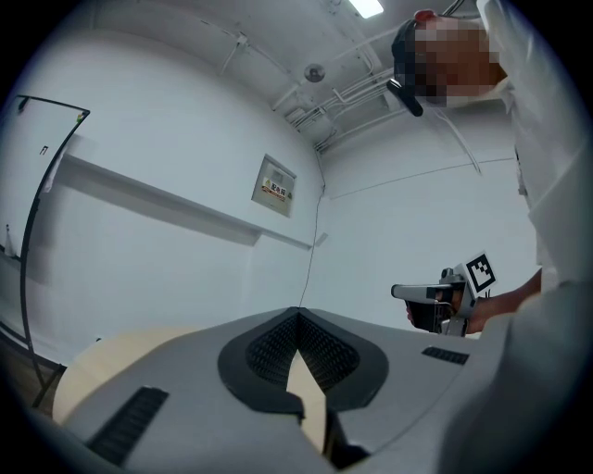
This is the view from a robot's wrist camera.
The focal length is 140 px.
Which is the far one, the spot at (283, 262) or the spot at (181, 192)?
The spot at (283, 262) is more distant.
Say the depth of the spot at (371, 254).
It's 126 cm away.
Compute the norm of the vector from the spot at (252, 108) to the spot at (283, 262).
179 cm or so.
Tell me the distance between the camera and the spot at (410, 260).
That's 100 cm.
Find which of the spot at (421, 264) and the spot at (252, 108) lies farther from the camera.
It would be the spot at (252, 108).
Along the viewing direction, how far away is the spot at (352, 206)?
Maybe 155 cm.
What's the 3D distance the spot at (181, 192) to the spot at (371, 254)?
I get 166 cm.
